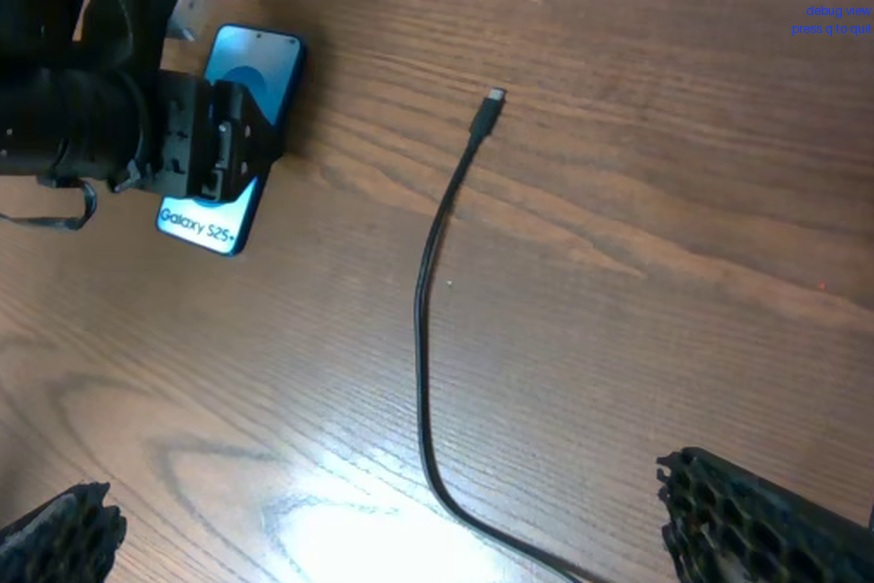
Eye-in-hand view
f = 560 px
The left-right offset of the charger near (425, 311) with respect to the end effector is 3.4 centimeters right.
